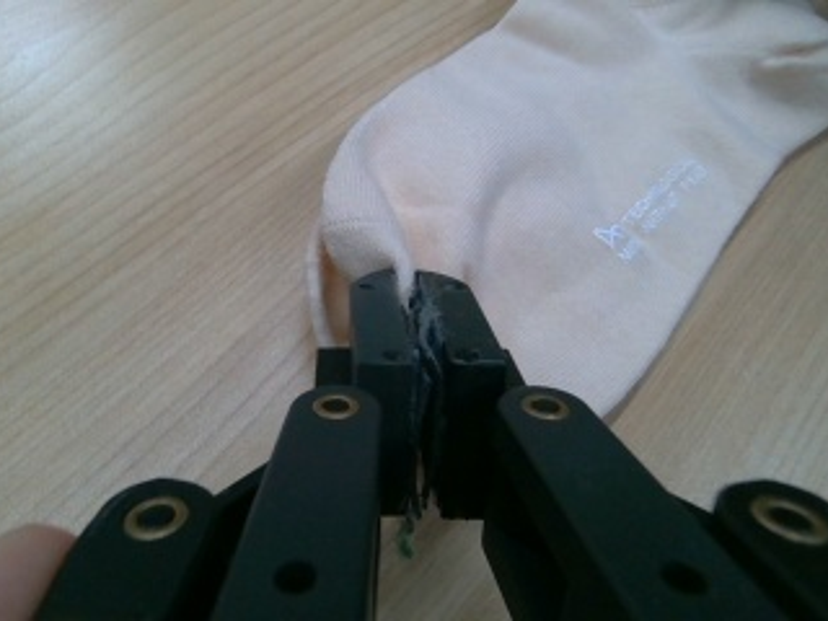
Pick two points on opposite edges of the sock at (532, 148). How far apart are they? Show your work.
Physical span ≈ 8.3 cm
Edge pixels: (430, 70), (700, 279)
Span in pixels = √((700 − 430)² + (279 − 70)²) = 341 px
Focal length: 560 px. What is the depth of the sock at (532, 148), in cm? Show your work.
Distance from the camera = focal length × physical span ÷ span in pixels = 560 × 8.3 ÷ 341 = 13.6 cm
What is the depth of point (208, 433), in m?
0.113
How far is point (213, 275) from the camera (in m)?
0.129
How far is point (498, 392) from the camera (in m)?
0.077
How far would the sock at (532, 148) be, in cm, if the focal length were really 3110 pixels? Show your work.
Distance from the camera = focal length × physical span ÷ span in pixels = 3110 × 8.3 ÷ 341 = 75.7 cm
